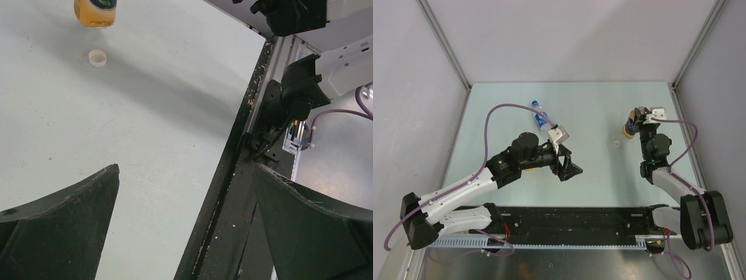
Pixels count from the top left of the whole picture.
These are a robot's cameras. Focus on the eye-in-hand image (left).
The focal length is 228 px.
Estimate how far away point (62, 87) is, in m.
0.39
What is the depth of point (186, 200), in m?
0.38
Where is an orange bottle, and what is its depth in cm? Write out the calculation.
Position in the image: (95, 13)
Edges: (74, 13), (115, 13)
Apparent size = 115 - 74 = 41 px
Actual size ≈ 6.7 cm
Depth = focal length * actual size / apparent size = 228 * 6.7 / 41 = 37.3 cm
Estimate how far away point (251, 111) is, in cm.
50.1
